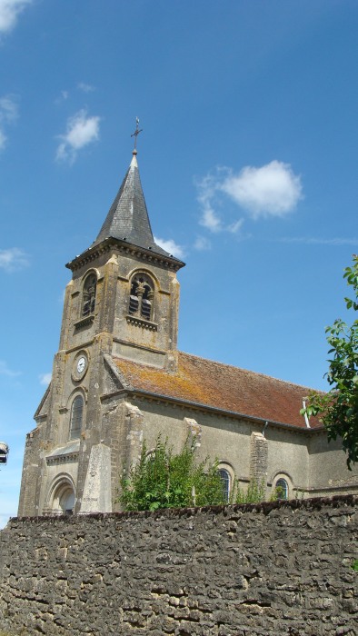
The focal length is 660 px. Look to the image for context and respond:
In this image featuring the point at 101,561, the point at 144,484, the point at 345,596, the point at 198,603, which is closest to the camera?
the point at 345,596

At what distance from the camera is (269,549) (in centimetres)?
821

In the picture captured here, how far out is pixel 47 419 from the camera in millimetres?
31344

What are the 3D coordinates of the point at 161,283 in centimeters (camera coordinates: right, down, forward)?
(-87, -168, 3278)

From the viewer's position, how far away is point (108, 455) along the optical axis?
732 inches

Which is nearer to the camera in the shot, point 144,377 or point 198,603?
point 198,603

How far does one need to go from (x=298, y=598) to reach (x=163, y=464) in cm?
1587

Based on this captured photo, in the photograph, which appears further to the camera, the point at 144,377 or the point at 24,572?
the point at 144,377

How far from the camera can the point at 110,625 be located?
10.4m

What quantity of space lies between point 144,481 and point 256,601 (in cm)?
1404

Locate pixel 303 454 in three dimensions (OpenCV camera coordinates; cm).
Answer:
(593, 654, 3177)

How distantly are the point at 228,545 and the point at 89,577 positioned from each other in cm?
359

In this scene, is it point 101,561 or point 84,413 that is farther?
point 84,413

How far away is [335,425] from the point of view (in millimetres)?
11422

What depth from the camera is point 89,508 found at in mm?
17281

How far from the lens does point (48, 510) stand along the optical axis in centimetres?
2941

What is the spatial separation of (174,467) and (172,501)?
149 inches

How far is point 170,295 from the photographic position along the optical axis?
32969 millimetres

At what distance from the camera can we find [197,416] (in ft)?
93.6

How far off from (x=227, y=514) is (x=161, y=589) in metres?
1.77

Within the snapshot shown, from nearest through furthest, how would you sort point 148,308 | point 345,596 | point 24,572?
1. point 345,596
2. point 24,572
3. point 148,308

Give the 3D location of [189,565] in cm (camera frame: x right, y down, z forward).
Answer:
(15, 347, 931)

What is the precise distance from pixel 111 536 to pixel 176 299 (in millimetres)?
22395
